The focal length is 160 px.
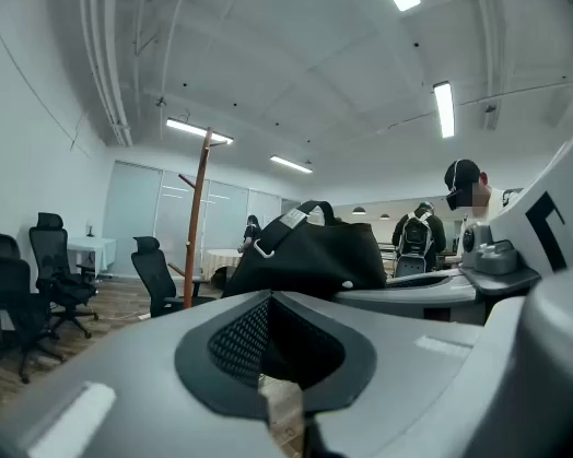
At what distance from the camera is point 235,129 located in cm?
325.5

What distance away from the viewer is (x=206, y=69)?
5.667 feet

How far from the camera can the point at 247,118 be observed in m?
3.06

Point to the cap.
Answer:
(311, 255)

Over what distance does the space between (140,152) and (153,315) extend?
3243 mm

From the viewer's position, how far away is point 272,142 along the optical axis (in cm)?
392.1

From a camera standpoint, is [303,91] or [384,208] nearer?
[303,91]

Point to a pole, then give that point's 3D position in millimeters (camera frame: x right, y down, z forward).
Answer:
(194, 229), at (-386, 5, 630)

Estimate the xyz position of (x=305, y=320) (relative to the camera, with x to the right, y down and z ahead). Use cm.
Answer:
(1.0, 4.7, 8.0)

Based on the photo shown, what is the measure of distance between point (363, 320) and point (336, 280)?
52 millimetres

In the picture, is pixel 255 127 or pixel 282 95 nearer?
pixel 282 95

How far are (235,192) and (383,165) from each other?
4248mm

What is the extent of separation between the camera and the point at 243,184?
407.9cm

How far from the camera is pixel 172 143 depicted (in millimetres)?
2822

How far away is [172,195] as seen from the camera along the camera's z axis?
2972mm

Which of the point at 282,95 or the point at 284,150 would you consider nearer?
the point at 282,95

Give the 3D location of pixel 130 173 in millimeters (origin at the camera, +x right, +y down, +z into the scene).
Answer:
(-3102, -1057, 2360)

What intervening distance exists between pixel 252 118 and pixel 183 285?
3.84m

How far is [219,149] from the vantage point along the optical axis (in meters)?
3.54
